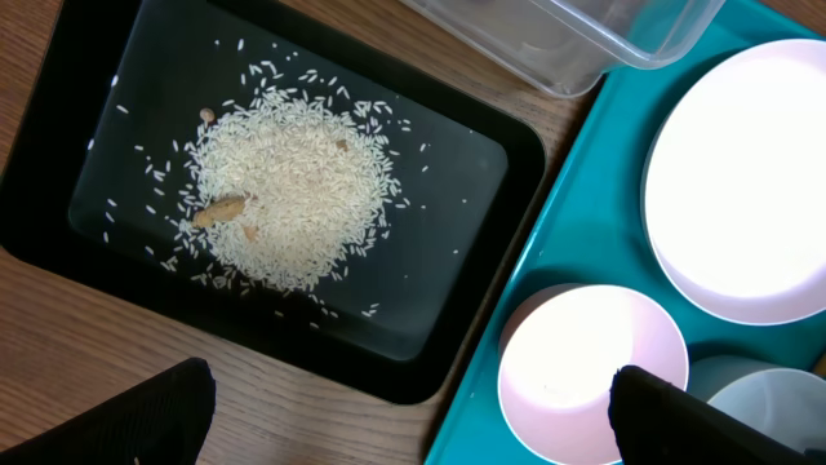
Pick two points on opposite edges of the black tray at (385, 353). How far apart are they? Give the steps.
Physical size ≈ 27.3 cm
Edges: (37, 88), (498, 266)
Size in the image = √((498 − 37)² + (266 − 88)²) = 494 px
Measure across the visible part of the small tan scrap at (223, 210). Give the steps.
Physical size ≈ 3.5 cm
Edges: (194, 220), (244, 204)
Size in the image = √((244 − 194)² + (220 − 204)²) = 52 px
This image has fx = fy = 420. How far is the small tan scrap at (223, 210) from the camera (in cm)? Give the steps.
Distance = focal length × physical size ÷ size in the image = 420 × 3.5 ÷ 52 = 28.3 cm
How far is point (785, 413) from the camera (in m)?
0.306
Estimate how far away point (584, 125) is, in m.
0.269
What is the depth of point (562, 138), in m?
0.283
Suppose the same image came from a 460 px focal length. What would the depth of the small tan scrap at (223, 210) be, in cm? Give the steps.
Distance = focal length × physical size ÷ size in the image = 460 × 3.5 ÷ 52 = 31.0 cm
